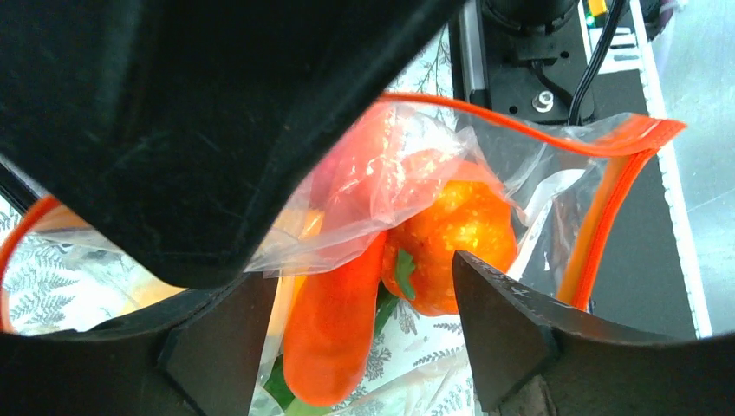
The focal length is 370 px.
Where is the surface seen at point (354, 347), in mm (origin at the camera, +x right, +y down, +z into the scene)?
(-7, 61, 169)

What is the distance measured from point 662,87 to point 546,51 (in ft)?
0.28

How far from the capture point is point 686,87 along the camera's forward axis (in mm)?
259

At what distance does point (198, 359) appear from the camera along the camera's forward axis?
82mm

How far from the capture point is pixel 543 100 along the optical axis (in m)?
0.26

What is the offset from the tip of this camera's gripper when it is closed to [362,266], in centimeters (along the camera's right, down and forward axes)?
(-0.1, 0.6, 1.7)

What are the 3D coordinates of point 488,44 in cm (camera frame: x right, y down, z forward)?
(8.8, -12.4, 27.5)

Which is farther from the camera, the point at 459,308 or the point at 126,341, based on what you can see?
the point at 459,308

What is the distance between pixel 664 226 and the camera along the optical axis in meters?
0.24

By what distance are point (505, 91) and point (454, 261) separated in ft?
0.56

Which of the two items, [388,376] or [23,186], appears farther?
[23,186]

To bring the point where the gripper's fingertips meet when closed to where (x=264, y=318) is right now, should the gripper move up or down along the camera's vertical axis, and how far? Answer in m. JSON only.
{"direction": "down", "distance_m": 0.019}

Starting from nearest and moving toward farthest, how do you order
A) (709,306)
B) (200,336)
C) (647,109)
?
(200,336), (709,306), (647,109)

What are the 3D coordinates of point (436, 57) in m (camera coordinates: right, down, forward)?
(0.052, -0.119, 0.286)

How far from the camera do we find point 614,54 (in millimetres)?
269

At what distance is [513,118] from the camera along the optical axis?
0.25 m

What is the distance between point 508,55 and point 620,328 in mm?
245

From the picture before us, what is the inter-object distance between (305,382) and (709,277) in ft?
0.83

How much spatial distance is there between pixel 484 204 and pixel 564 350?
10.7cm

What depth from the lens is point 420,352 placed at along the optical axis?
24.2cm

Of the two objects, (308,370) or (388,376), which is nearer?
(308,370)

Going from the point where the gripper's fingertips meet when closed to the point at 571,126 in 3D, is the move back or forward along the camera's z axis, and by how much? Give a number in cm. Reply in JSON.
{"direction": "forward", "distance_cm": 10.3}

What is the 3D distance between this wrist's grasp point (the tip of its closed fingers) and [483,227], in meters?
0.06

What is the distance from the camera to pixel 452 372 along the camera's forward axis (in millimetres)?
238

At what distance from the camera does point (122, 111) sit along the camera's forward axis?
0.138 ft

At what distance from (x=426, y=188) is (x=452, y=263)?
0.03 meters

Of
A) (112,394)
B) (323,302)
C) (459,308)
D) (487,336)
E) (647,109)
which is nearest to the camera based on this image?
(112,394)
